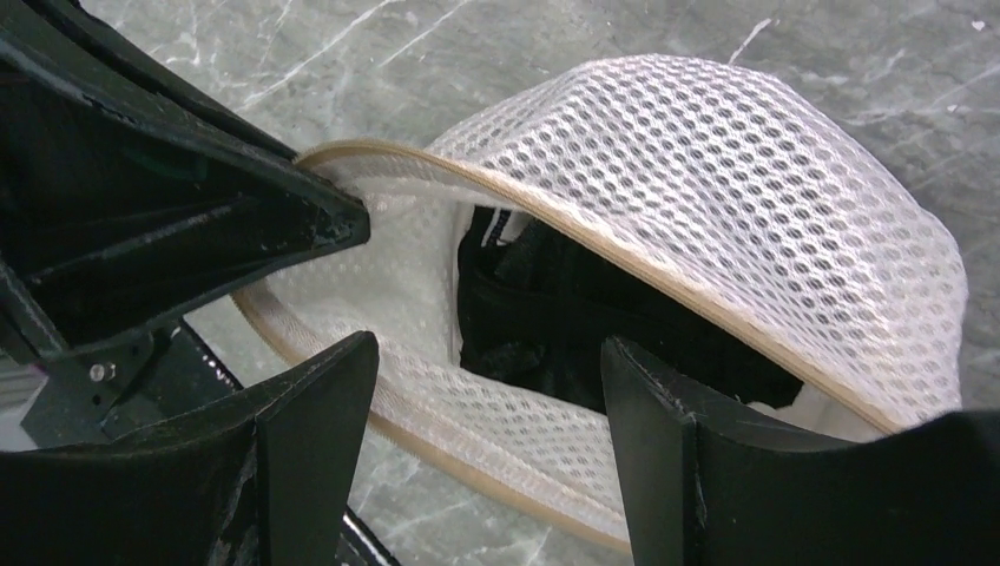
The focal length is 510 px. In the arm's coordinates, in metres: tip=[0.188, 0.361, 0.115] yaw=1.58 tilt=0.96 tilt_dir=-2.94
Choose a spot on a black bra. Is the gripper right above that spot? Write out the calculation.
Black bra: at (567, 318)
Going straight down, the gripper lands at: (520, 339)
Error right in the picture ≈ 0.018 m
Error up in the picture ≈ 0.008 m
Picture right, in the arm's axes = (cos(yaw), sin(yaw)) = (cos(1.58), sin(1.58)) = (-0.009, 1.000)
Picture up, in the arm's axes = (-sin(yaw), cos(yaw)) = (-1.000, -0.009)
Move = error right × picture right + error up × picture up = 0.018 × (-0.009, 1.000) + 0.008 × (-1.000, -0.009) = (-0.008, 0.018) m
New position = tip + move = (0.188, 0.361) + (-0.008, 0.018) = (0.180, 0.379) m
Length of the move = √((-0.008)² + 0.018²) = 0.01970 m
Lined up (within 0.02 m)? 0.01970 < 0.02, so yes
